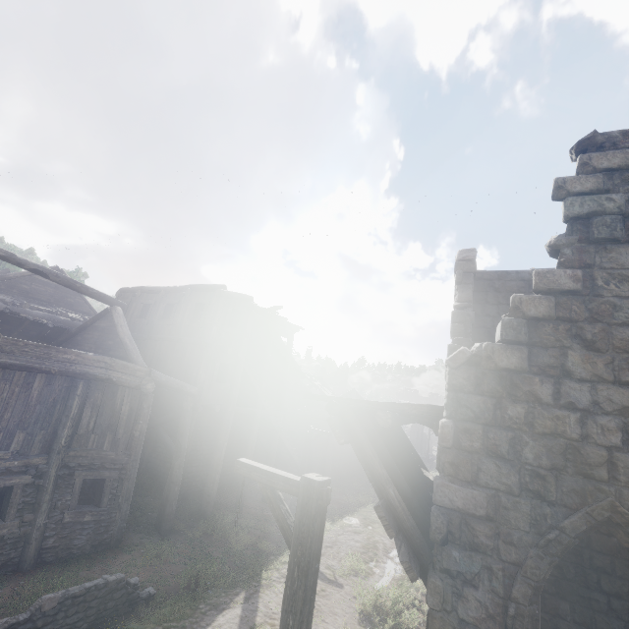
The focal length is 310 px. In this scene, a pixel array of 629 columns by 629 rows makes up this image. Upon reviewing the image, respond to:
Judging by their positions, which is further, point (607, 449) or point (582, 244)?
point (582, 244)

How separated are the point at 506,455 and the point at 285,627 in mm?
3523

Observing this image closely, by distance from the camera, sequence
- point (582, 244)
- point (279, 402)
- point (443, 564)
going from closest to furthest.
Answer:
point (443, 564)
point (582, 244)
point (279, 402)

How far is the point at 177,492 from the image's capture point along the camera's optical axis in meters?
12.6

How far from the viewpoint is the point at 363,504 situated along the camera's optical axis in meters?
22.0

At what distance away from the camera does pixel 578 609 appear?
7.52m

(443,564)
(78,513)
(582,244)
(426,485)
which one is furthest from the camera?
(78,513)

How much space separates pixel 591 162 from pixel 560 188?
1.93 ft

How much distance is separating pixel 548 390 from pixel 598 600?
7.28 m

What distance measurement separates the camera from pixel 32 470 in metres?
8.78

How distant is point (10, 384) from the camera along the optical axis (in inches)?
334

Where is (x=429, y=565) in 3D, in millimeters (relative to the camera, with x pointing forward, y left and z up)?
(4648, -1707, -3711)

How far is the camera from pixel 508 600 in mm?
3977

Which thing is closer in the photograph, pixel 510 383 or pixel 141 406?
pixel 510 383

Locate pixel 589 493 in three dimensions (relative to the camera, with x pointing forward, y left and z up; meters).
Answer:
(3.99, -3.48, -2.27)

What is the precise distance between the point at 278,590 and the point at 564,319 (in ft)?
37.3

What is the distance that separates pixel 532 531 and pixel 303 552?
9.80 feet

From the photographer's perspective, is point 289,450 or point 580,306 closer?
point 580,306

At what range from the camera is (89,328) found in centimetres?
1518

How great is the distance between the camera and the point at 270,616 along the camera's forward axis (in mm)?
8664

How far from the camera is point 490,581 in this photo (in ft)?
13.5

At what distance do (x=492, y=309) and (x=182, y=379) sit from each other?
13.2m

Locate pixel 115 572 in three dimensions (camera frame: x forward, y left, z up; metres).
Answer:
(9.30, 5.89, -7.63)
